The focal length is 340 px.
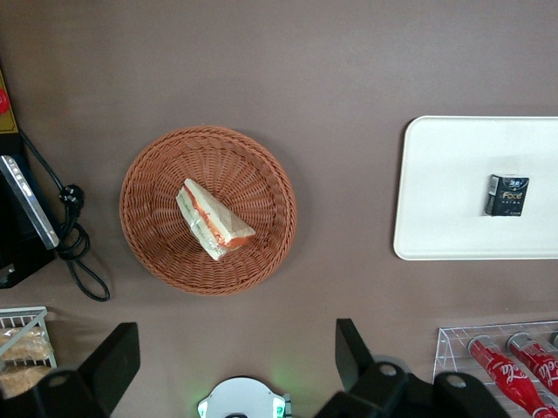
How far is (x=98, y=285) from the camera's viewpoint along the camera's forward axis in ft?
2.128

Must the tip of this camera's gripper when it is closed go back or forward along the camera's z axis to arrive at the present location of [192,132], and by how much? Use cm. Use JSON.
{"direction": "forward", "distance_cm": 35.8}

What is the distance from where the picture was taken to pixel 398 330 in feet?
2.278

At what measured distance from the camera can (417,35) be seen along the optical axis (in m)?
0.538

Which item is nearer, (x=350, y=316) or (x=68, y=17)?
(x=68, y=17)

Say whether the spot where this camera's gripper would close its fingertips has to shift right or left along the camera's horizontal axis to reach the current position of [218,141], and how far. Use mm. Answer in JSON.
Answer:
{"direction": "left", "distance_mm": 89}

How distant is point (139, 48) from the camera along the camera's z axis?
0.535 meters

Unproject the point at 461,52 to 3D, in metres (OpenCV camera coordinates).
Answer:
(0.294, -0.262, 0.547)

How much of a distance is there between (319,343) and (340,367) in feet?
1.966

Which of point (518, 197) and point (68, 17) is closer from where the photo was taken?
point (68, 17)

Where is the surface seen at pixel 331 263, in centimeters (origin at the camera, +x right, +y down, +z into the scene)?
(9.7, 9.6, 64.9)

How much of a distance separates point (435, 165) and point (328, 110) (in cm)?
21.5

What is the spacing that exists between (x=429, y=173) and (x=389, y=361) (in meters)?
0.556

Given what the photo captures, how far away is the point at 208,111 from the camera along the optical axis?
1.854ft

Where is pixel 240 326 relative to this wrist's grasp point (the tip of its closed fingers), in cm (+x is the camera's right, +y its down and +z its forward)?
(-7.1, 17.8, 52.1)

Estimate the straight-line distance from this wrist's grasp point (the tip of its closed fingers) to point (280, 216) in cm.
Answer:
42.5

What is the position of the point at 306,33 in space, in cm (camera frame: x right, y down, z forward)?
(4.0, -28.6, 53.4)

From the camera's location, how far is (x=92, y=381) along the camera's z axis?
10.8 cm

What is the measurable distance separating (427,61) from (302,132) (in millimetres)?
233

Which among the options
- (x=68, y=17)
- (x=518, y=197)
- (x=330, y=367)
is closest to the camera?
(x=68, y=17)

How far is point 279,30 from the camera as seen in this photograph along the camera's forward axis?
532mm

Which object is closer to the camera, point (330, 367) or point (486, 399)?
point (486, 399)

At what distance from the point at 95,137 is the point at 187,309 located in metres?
0.360

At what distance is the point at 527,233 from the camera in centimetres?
64.0

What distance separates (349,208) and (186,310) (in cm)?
37.6

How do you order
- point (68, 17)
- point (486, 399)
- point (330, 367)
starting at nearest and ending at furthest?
1. point (486, 399)
2. point (68, 17)
3. point (330, 367)

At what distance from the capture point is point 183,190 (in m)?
0.563
